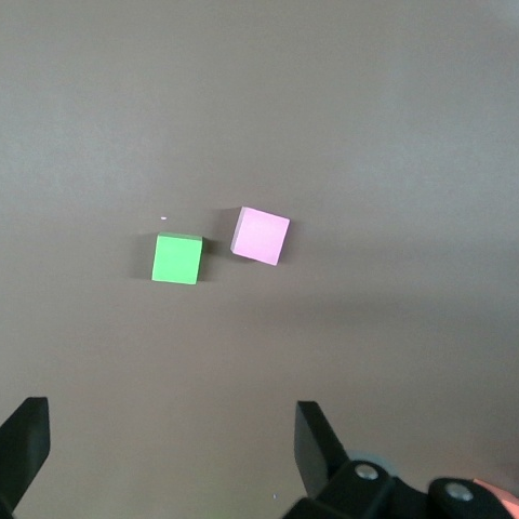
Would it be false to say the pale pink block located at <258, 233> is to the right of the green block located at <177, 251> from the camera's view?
No.

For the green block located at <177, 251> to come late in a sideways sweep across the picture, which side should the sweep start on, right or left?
Right.

